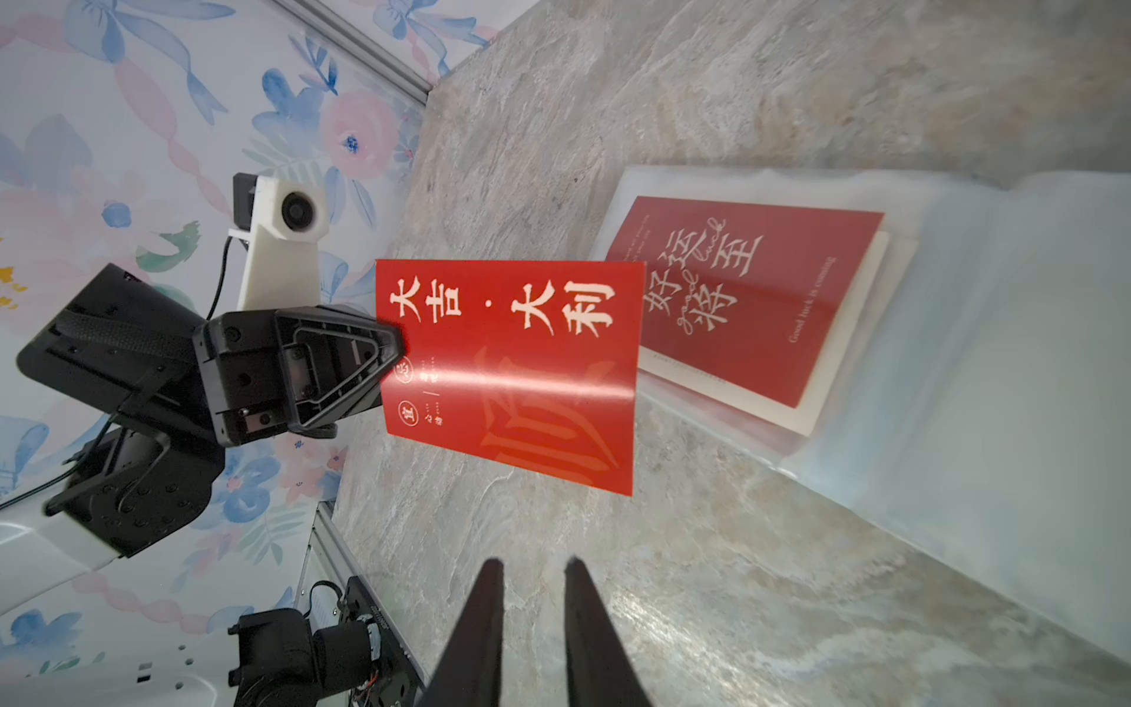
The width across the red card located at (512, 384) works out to 89 millimeters.
